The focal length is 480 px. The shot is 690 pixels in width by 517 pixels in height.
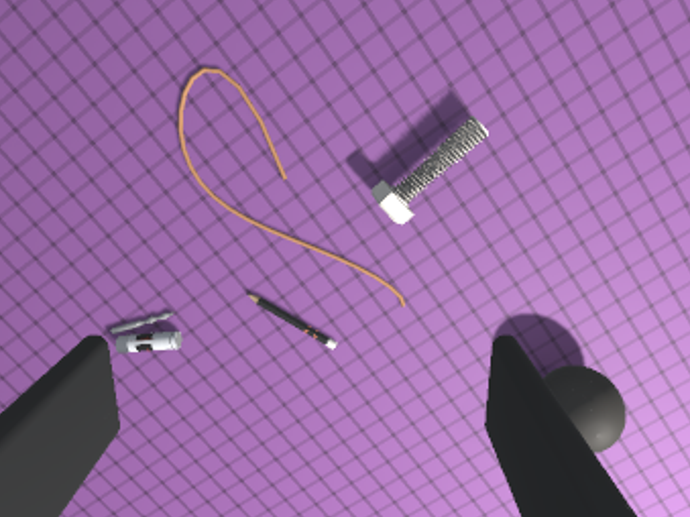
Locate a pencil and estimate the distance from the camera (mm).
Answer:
[294,320], 402 mm

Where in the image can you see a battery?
[149, 342]

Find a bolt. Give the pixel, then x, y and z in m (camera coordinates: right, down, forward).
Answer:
(440,159), at (0.070, -0.072, 0.342)

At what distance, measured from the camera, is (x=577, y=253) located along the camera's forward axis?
0.384m

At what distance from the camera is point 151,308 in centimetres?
40.9

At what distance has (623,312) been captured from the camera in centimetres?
39.8

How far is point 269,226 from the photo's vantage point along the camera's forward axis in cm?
38.4

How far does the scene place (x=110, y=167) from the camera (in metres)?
0.373

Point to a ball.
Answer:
(589,404)

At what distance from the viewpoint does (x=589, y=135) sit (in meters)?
0.354

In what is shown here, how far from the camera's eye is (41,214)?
38.6 cm

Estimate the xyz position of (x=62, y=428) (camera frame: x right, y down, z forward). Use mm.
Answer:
(-48, 28, 85)

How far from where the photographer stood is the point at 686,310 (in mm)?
396
